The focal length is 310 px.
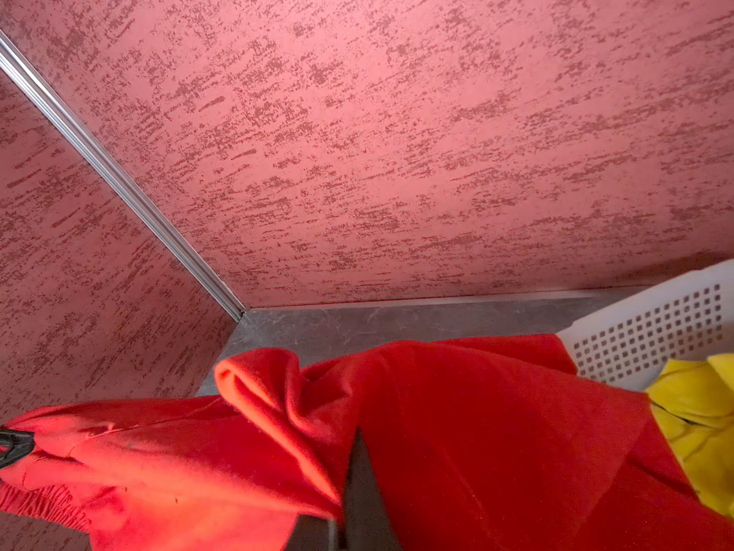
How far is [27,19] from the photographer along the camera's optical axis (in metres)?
0.46

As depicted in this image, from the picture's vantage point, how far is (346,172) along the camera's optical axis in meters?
0.51

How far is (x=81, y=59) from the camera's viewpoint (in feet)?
1.57

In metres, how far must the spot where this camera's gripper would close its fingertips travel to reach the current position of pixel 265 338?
0.73

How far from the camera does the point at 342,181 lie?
1.720 feet

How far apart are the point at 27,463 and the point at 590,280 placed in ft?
2.37

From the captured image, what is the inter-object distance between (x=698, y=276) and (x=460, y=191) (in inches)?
10.86

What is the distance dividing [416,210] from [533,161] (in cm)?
17.3

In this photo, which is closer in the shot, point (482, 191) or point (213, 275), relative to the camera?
point (482, 191)

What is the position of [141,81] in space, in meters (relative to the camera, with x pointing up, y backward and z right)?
(0.309, -0.481, -0.385)

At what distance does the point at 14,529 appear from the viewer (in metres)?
0.48

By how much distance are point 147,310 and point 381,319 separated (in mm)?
562

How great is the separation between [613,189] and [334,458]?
0.51m

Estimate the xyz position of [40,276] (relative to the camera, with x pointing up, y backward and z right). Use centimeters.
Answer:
(-0.2, -53.3, -62.9)

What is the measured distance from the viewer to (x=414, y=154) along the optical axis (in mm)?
462

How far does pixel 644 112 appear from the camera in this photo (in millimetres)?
371

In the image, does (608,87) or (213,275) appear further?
(213,275)

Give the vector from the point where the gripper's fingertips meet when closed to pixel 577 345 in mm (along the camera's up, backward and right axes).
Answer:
(-29, -302, 258)

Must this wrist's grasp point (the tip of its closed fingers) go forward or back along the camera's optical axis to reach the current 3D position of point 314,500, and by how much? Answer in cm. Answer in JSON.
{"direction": "back", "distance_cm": 2.9}

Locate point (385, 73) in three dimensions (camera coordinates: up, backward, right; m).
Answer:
(0.242, -0.394, 0.021)

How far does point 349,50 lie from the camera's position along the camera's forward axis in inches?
15.08

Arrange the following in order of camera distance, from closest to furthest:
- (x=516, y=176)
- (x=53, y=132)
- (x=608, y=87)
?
(x=608, y=87) < (x=516, y=176) < (x=53, y=132)

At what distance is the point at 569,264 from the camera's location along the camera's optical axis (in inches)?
21.04

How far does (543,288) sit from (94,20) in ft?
2.76

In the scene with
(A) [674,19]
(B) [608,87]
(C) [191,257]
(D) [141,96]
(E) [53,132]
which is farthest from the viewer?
(C) [191,257]

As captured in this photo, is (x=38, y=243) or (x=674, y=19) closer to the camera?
(x=674, y=19)

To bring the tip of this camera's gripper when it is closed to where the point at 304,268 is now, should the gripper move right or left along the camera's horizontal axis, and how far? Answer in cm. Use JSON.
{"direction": "left", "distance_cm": 14.1}
